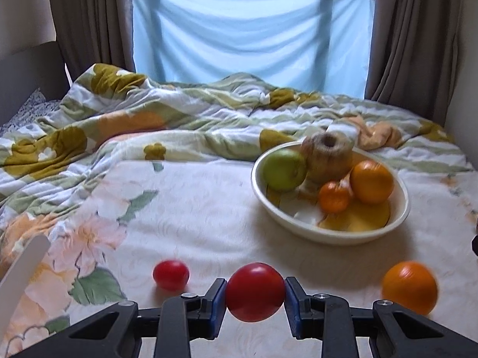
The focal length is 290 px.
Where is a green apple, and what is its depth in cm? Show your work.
Pixel: (283, 169)
Endpoints: (260, 177), (306, 165)
Apparent size = √((306 − 260)² + (177 − 165)²) = 48 px
Actual size ≈ 5.8 cm
Depth = focal length × actual size ÷ apparent size = 290 × 5.8 ÷ 48 = 35.0 cm
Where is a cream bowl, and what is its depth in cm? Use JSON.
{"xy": [399, 216], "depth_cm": 30.2}
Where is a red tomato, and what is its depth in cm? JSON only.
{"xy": [255, 291], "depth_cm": 12.5}
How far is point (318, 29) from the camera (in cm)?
123.4
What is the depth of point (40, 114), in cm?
92.9
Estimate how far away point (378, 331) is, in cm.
8.6
